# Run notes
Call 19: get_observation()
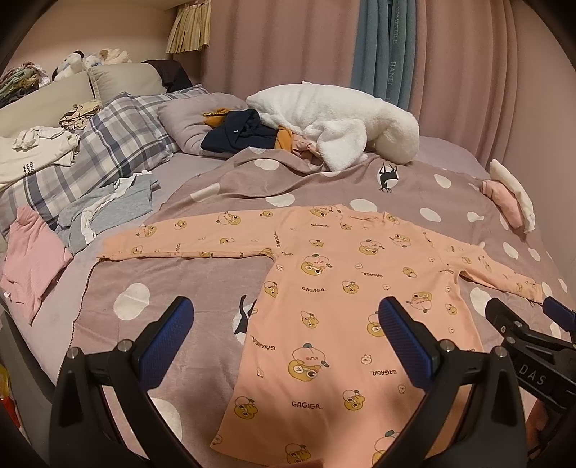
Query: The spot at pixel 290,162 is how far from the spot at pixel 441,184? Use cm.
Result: About 47.6 cm apart.
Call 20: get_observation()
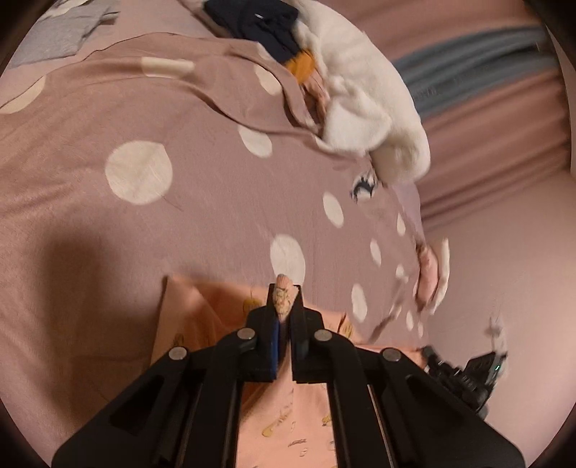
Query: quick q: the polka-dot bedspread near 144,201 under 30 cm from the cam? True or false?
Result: true
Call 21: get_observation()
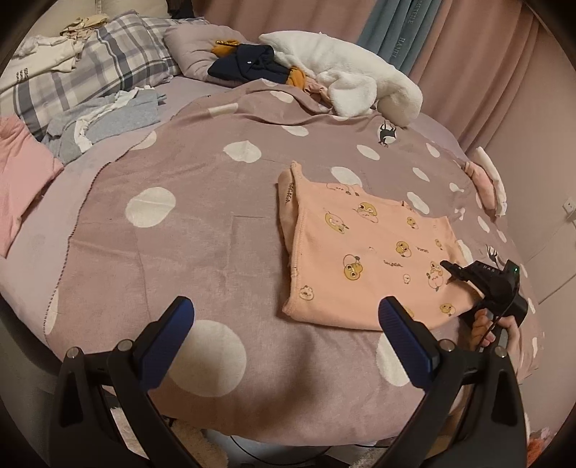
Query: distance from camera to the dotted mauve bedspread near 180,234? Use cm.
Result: Around 21.5 cm.
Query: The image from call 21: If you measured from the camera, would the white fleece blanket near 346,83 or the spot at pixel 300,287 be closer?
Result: The spot at pixel 300,287.
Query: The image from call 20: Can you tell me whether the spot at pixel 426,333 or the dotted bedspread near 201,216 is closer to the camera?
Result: The dotted bedspread near 201,216.
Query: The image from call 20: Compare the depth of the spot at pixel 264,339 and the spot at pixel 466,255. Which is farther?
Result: That's the spot at pixel 466,255.
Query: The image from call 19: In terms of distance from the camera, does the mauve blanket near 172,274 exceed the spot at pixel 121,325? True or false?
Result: true
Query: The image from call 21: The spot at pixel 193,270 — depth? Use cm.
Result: Roughly 19.6 cm from the viewpoint.
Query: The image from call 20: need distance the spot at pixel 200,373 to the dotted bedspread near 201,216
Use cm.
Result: Looks like 16.0 cm.
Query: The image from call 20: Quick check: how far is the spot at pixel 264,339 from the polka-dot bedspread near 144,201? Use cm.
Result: Roughly 15.1 cm.
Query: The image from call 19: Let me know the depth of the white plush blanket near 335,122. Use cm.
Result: About 57.1 cm from the camera.
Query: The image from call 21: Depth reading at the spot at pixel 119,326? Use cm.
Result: About 13.5 cm.
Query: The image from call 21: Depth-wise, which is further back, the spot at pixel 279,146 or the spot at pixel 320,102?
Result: The spot at pixel 320,102 is more distant.
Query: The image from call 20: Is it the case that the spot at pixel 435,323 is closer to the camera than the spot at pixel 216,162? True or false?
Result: false
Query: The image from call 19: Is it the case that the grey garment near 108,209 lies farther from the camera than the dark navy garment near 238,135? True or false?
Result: false
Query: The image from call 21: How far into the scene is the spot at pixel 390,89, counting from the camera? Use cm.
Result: That's 53.6 cm.
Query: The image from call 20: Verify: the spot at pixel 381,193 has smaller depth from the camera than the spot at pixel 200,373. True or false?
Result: false
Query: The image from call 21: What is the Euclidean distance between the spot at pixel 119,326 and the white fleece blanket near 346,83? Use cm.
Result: Close to 73.0 cm.
